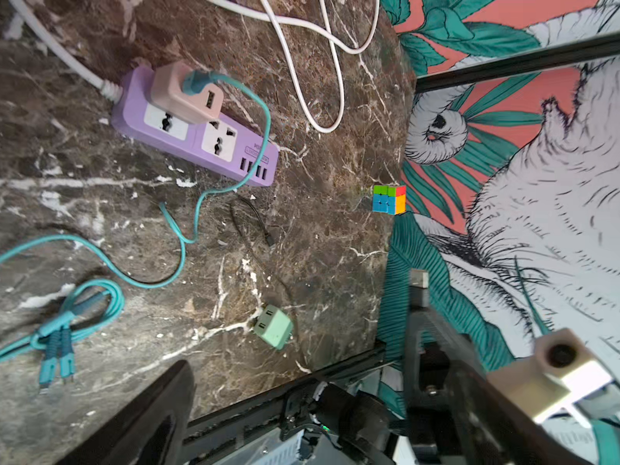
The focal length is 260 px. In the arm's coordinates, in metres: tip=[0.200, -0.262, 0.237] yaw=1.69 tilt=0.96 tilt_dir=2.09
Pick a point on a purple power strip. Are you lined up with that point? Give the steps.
Purple power strip: pixel (230, 142)
Going straight down, the gripper lands at: (116, 265)
Gap right in the image ≈ 0.098 m
Gap up in the image ≈ 0.106 m
Image right, in the arm's axes = (cos(yaw), sin(yaw)) = (cos(1.69), sin(1.69)) = (-0.119, 0.993)
Image up, in the arm's axes = (-sin(yaw), cos(yaw)) = (-0.993, -0.119)
Move = gap right × image right + gap up × image up = 0.098 × (-0.119, 0.993) + 0.106 × (-0.993, -0.119) = (-0.117, 0.085) m
Goal = tip + move = (0.200, -0.262) + (-0.117, 0.085) = (0.083, -0.177) m
Length of the move = √((-0.117)² + 0.085²) = 0.145 m
Lined up (within 0.02 m)? 0.145 ≥ 0.02, so no
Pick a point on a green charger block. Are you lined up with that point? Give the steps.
Green charger block: pixel (274, 325)
Going straight down, the gripper lands at: (116, 265)
Gap right in the image ≈ 0.160 m
Gap up in the image ≈ -0.110 m
Image right, in the arm's axes = (cos(yaw), sin(yaw)) = (cos(1.69), sin(1.69)) = (-0.119, 0.993)
Image up, in the arm's axes = (-sin(yaw), cos(yaw)) = (-0.993, -0.119)
Move = gap right × image right + gap up × image up = 0.160 × (-0.119, 0.993) + (-0.110) × (-0.993, -0.119) = (0.090, 0.172) m
Goal = tip + move = (0.200, -0.262) + (0.090, 0.172) = (0.290, -0.090) m
Length of the move = √(0.090² + 0.172²) = 0.194 m
Lined up (within 0.02 m)? 0.194 ≥ 0.02, so no
